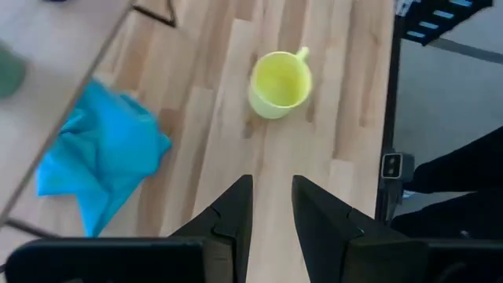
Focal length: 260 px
Query: Please provide the camera-relative position of the green cup as an (x, y, z) triple in centimeters, using the convention x right, y down, z forward.
Result: (-23.5, -7.6, 24.7)
Query: In the camera frame (x right, y down, z forward), what are the coordinates of the yellow mug if the origin is placed at the point where the gripper's fingertips meet? Use centimeters.
Result: (3.7, -12.8, 34.0)
